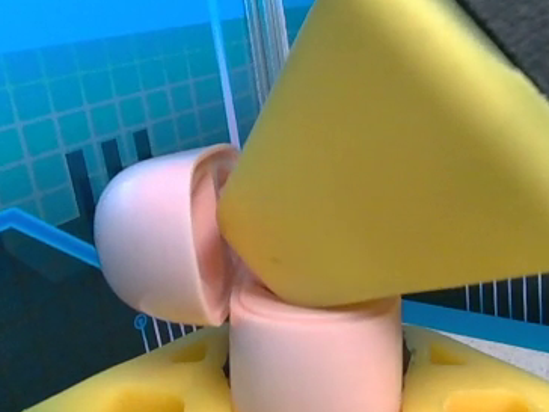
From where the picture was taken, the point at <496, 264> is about 2.0 inches away.
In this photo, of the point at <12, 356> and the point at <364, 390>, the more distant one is the point at <12, 356>.
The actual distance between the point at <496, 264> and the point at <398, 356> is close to 1.0 inches.
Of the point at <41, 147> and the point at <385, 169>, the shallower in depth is the point at <385, 169>.
